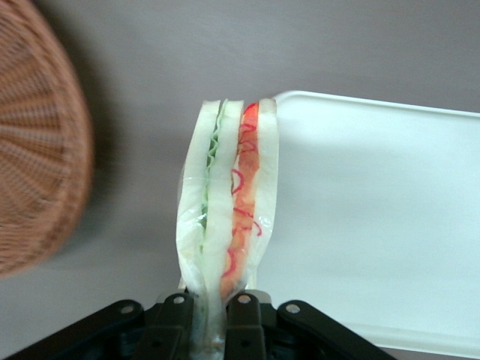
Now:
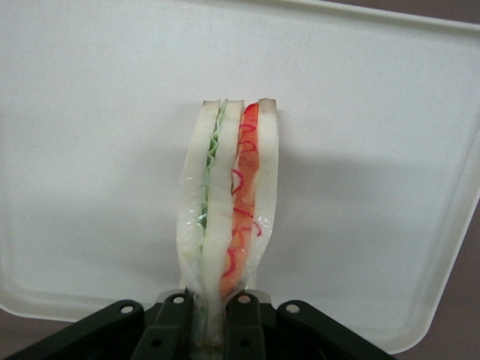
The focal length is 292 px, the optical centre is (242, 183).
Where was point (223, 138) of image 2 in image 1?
moved
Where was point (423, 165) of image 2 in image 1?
out of view
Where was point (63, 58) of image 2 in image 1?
[323, 152]
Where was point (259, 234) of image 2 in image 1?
moved
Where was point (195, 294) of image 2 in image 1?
on the gripper
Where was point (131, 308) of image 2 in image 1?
on the gripper
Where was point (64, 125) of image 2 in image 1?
[313, 197]
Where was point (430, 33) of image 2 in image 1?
out of view
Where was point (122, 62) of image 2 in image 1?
[365, 155]
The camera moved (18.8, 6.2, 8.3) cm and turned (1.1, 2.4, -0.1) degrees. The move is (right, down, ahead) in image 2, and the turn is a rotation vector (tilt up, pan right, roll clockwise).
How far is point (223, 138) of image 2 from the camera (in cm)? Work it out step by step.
In image 1: it moved, so can't triangulate
Estimated depth: about 15.2 cm
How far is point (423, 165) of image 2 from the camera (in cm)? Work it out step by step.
In image 1: out of view, so can't triangulate
Estimated depth: about 21.9 cm
